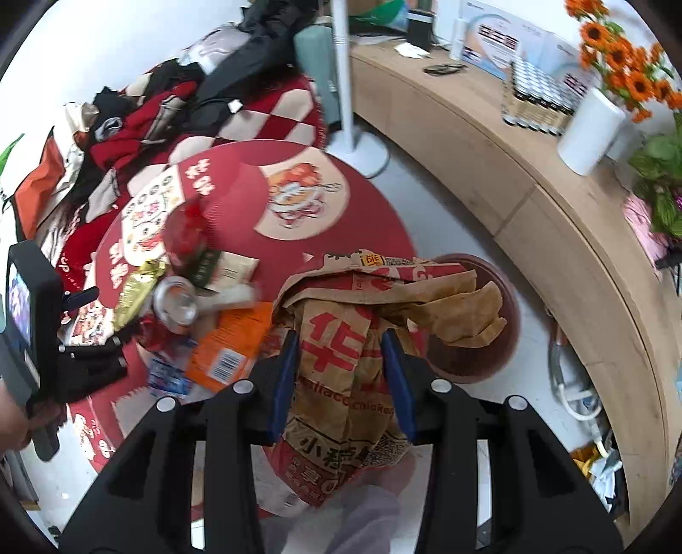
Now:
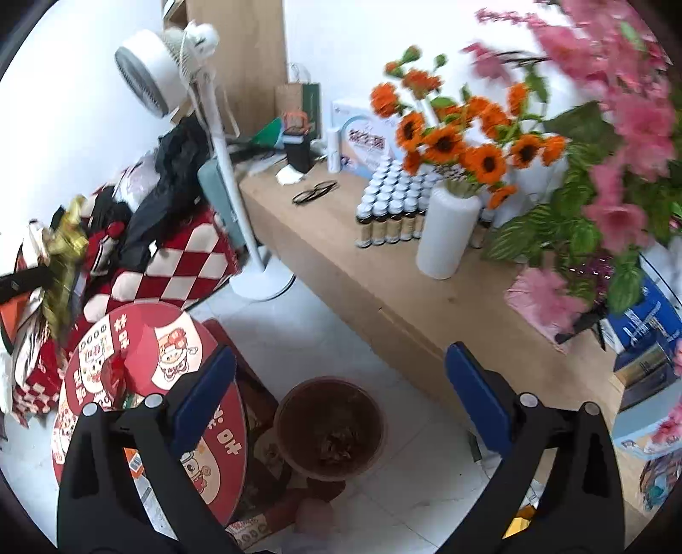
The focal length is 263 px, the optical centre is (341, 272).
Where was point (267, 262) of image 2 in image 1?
[356, 144]
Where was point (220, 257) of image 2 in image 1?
[309, 128]
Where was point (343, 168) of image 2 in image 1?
[465, 59]
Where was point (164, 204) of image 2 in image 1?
[260, 56]
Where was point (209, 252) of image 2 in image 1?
[298, 121]
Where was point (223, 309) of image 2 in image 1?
hidden
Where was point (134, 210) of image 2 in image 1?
[211, 70]
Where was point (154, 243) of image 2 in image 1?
[236, 101]
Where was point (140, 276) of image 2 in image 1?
[210, 139]
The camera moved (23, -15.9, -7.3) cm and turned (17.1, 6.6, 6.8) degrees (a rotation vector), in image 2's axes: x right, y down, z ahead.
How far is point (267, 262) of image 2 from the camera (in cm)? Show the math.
Same point in image 1: (356, 144)
Lens distortion: too large to triangulate
Estimated depth ≈ 113.2 cm
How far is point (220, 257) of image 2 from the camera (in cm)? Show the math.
Same point in image 1: (309, 128)
Lens distortion: too large to triangulate
Estimated depth ≈ 97.5 cm
